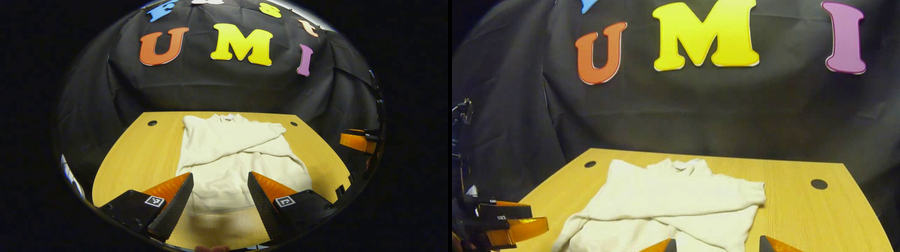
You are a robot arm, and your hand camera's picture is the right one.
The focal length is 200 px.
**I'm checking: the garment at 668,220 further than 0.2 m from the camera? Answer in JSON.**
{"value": true}

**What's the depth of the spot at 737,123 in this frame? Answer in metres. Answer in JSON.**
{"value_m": 0.65}

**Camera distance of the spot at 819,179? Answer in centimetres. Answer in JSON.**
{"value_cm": 46}

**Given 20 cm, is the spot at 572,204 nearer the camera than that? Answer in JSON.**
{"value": false}

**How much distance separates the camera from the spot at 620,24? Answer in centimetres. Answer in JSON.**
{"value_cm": 69}

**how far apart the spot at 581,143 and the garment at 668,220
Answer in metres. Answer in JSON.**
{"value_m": 0.79}

